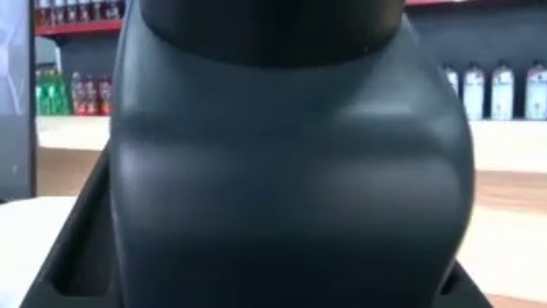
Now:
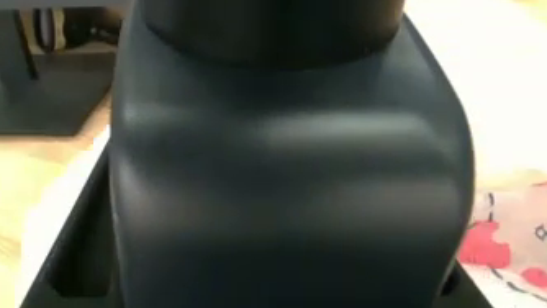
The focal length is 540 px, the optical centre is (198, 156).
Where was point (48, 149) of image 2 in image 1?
out of view
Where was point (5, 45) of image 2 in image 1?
out of view
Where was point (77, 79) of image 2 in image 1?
out of view
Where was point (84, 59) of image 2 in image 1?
out of view
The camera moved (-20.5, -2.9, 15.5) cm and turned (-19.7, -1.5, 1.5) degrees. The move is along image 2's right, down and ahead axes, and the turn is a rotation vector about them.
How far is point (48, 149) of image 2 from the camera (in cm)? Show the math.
In image 1: out of view, so can't triangulate
Depth ≈ 47.8 cm
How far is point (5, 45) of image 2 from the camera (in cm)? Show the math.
In image 1: out of view, so can't triangulate
Depth ≈ 56.4 cm
